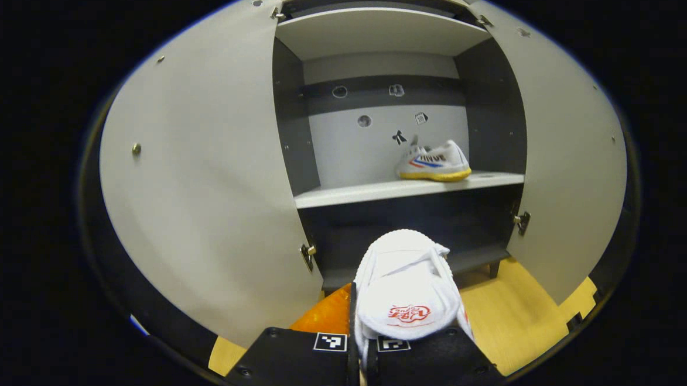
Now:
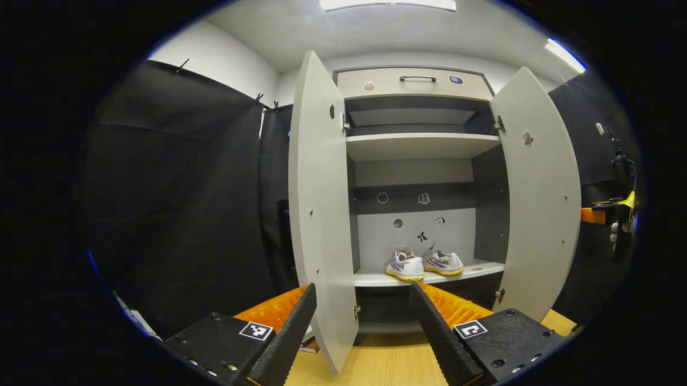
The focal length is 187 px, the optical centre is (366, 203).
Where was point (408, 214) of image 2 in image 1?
[377, 109]
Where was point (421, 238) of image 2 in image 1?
[399, 140]
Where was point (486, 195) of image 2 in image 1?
[479, 91]
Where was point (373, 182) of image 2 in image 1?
[327, 77]
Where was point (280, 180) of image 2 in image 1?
hidden
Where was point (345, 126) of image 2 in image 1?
[277, 15]
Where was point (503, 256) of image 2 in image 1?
[519, 163]
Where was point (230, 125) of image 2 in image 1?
out of view
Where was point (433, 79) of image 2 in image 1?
out of view
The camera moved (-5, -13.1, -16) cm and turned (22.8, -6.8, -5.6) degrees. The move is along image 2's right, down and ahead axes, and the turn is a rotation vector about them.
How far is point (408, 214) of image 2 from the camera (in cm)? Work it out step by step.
Match in image 1: (377, 109)
Lens distortion: too large to triangulate
Estimated depth ≈ 68.6 cm
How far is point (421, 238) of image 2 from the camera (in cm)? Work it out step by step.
Match in image 1: (399, 140)
Lens distortion: too large to triangulate
Estimated depth ≈ 68.1 cm
